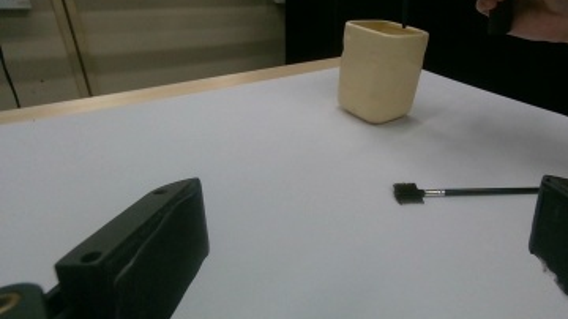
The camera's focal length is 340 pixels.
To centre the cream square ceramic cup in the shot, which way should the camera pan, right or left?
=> right
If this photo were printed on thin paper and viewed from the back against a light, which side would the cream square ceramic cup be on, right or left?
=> left
